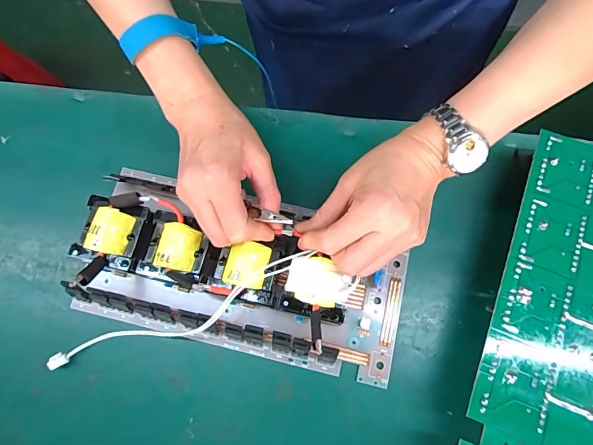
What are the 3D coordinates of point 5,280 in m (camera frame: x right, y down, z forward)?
(-0.271, 0.054, 0.364)

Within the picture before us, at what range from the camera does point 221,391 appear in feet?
1.097

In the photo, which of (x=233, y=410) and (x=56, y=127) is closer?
(x=233, y=410)

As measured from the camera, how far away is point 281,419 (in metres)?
0.329

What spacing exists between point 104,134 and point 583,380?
1.541 feet

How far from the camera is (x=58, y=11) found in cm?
155.5

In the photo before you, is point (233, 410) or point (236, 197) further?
point (233, 410)

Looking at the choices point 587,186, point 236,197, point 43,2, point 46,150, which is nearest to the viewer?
point 236,197

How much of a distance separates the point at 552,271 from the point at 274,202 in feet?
0.733

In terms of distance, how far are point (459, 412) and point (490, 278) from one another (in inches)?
4.65

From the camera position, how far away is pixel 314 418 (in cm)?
32.8

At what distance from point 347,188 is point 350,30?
0.304 m

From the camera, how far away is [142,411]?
1.086 feet

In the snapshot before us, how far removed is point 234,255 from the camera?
323mm

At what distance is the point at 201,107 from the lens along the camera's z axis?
300 millimetres

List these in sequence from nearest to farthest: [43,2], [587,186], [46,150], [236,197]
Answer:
[236,197], [587,186], [46,150], [43,2]

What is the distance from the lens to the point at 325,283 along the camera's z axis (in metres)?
0.306

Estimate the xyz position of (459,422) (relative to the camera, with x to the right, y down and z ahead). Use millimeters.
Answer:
(134, 165, 322)

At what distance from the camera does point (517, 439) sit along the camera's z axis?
0.270 metres

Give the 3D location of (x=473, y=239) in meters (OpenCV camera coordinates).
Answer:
(0.167, 0.016, 0.369)

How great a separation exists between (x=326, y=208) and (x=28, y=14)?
5.699 feet

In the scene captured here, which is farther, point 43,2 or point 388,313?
point 43,2

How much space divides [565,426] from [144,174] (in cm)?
40.4
